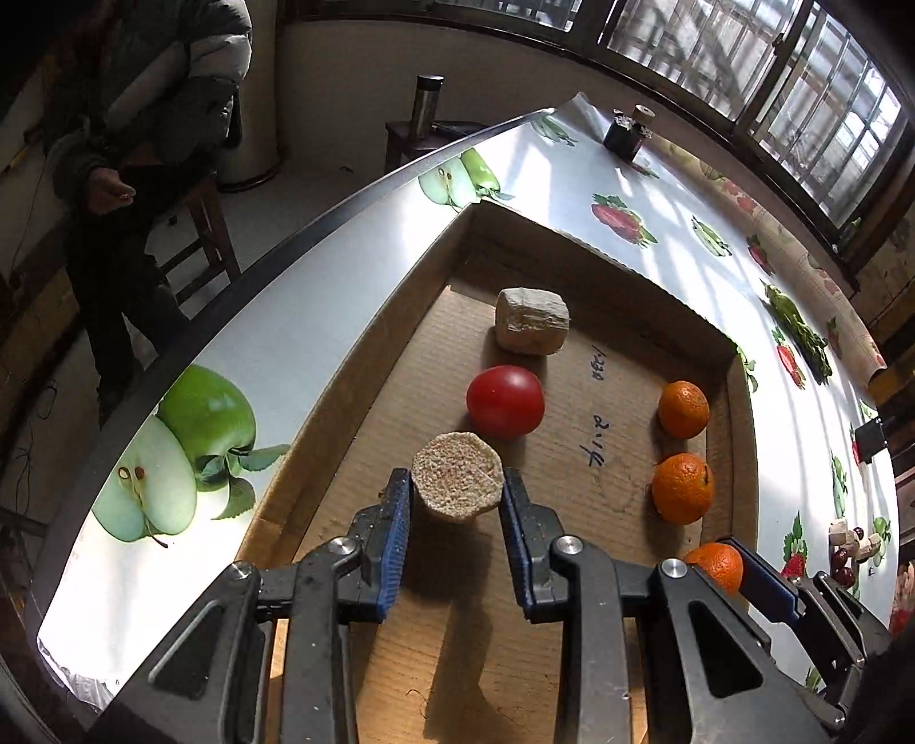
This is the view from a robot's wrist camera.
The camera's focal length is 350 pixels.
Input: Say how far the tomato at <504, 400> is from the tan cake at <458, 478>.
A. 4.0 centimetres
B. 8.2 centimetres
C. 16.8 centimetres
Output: A
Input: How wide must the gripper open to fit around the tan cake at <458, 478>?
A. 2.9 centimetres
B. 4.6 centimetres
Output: A
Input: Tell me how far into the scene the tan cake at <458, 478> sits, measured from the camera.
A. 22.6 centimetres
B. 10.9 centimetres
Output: B
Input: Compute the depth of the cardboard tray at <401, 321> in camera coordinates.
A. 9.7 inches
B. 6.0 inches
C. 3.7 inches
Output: B
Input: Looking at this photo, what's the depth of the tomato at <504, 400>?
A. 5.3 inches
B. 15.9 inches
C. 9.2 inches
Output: A
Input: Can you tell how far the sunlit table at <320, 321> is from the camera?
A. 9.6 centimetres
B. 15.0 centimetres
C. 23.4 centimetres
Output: B
